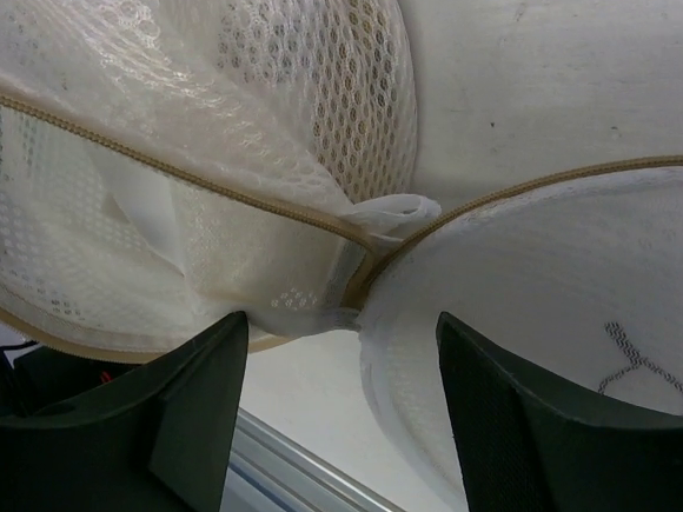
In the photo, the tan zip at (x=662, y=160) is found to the right of the gripper.
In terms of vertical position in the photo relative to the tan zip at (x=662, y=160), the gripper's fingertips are further down.
